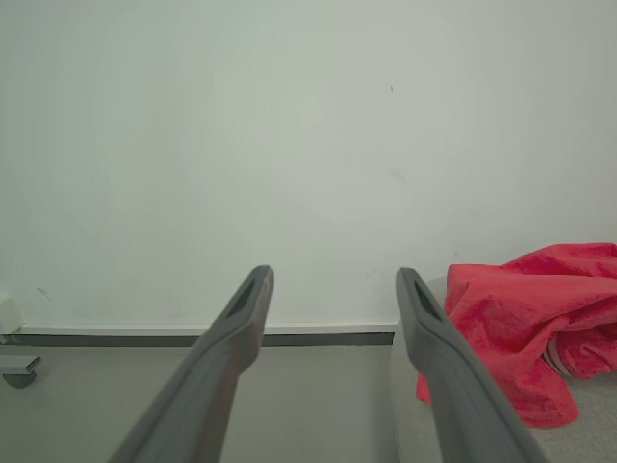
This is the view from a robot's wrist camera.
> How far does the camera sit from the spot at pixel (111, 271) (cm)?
Around 78.7cm.
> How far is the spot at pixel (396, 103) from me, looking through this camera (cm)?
Around 57.7cm.
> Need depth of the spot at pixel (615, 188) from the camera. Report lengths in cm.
Around 56.9cm.
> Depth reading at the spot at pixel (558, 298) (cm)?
Around 21.0cm.
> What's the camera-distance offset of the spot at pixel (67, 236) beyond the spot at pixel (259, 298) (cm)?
Around 67.4cm.
